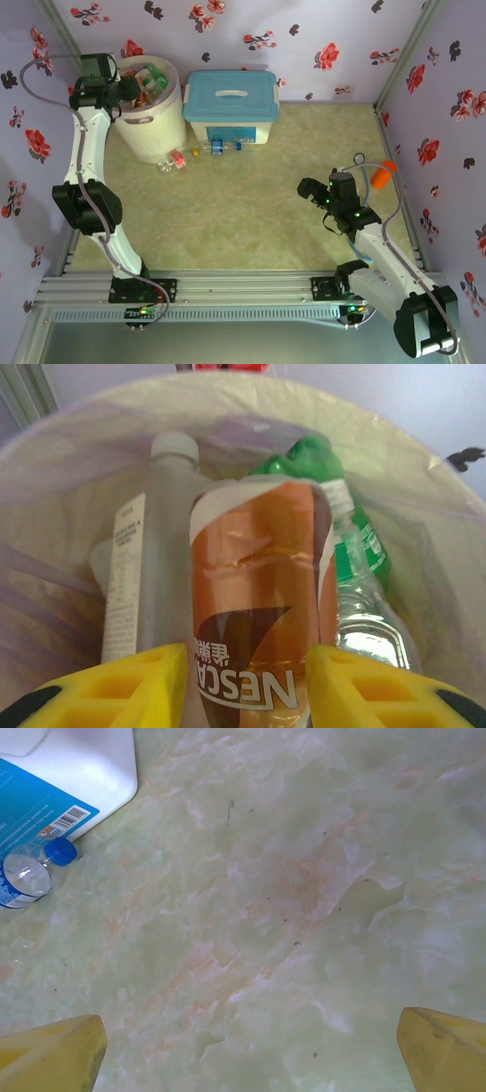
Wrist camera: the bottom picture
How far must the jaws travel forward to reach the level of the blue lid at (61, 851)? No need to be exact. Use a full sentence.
Only counting the approach direction, the blue lid at (61, 851) is forward of the fingertip plane by 0.26 metres.
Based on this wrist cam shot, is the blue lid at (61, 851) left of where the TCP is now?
Yes
